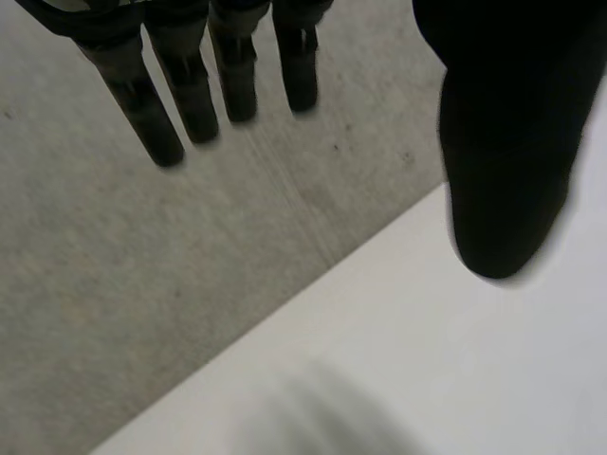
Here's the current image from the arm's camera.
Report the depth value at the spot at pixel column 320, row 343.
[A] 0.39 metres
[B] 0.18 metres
[A]
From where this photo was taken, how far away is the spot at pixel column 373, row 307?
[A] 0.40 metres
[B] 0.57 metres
[A]
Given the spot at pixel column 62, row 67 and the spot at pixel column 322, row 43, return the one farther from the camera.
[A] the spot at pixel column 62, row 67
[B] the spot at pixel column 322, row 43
[B]
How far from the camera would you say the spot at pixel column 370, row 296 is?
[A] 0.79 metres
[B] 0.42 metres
[B]
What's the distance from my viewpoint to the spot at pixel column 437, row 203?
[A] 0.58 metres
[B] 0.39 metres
[A]
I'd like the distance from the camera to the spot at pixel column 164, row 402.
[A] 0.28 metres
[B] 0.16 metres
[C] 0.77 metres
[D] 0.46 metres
[D]
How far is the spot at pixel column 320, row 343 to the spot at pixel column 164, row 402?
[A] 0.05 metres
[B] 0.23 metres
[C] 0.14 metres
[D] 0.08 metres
[B]
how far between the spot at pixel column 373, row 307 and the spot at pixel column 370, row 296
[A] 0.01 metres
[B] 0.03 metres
[B]
